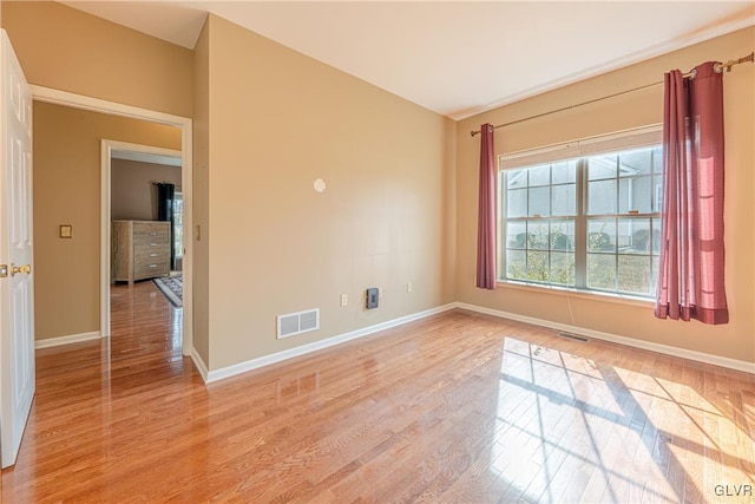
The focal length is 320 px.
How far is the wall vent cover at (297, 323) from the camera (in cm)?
295.5
